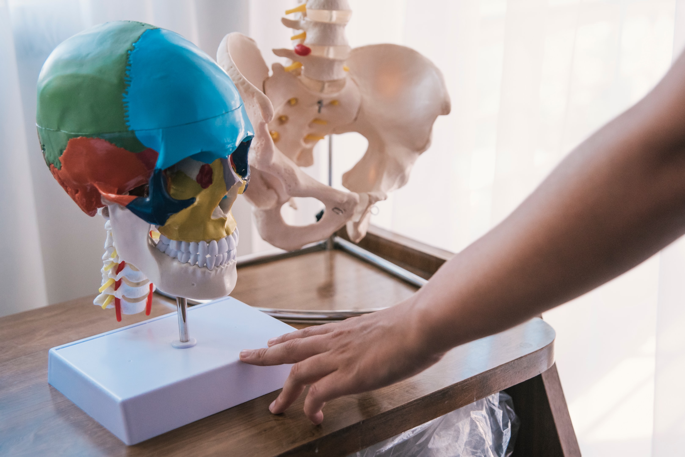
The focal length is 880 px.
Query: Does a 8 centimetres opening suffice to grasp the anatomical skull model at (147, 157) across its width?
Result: nope
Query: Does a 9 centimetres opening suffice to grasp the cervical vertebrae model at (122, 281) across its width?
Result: yep
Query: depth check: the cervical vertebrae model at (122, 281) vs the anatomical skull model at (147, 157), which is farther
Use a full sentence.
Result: Of the cervical vertebrae model at (122, 281) and the anatomical skull model at (147, 157), the one sitting further away is the cervical vertebrae model.
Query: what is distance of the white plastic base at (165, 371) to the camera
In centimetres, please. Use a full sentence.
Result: The depth of the white plastic base at (165, 371) is 64.4 centimetres.
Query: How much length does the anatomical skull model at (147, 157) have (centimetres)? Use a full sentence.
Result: In real life, the anatomical skull model at (147, 157) is about 20.1 centimetres long.
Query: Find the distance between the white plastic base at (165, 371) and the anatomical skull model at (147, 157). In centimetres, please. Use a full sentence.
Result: Taking depth into account, the white plastic base at (165, 371) and the anatomical skull model at (147, 157) are 15.8 centimetres apart.
